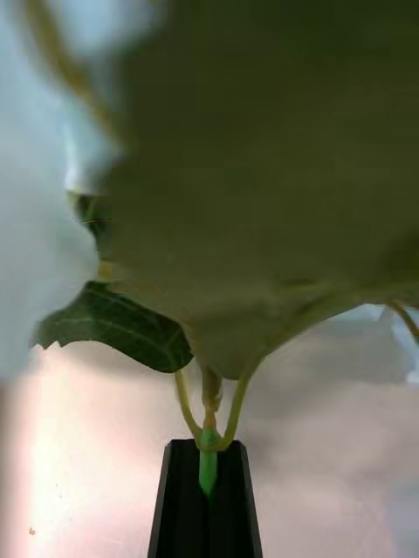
What's the z-distance of the spot at pixel (324, 525) from the camera?
A: 6 cm B: 4 cm C: 12 cm D: 8 cm
C
If I'm looking through this camera, how far away is the spot at pixel (82, 411)?
A: 9 cm B: 6 cm C: 12 cm
C
depth of the spot at pixel (103, 504)
A: 12 cm B: 4 cm C: 7 cm D: 20 cm
A
So how far away from us is the spot at pixel (77, 514) in this picture?
A: 9 cm B: 12 cm
B
